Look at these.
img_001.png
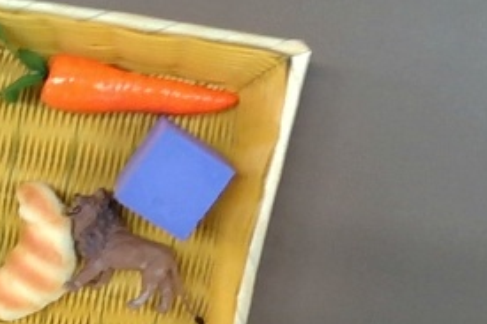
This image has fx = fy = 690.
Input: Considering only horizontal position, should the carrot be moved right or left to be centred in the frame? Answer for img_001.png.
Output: right
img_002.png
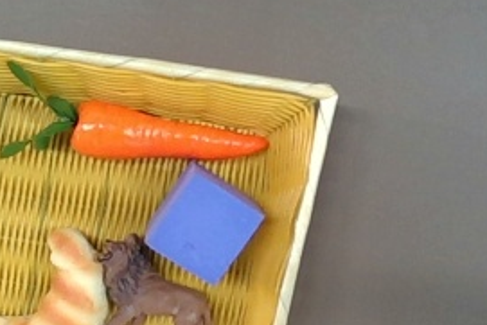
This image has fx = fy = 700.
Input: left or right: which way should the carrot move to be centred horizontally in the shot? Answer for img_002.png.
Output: right
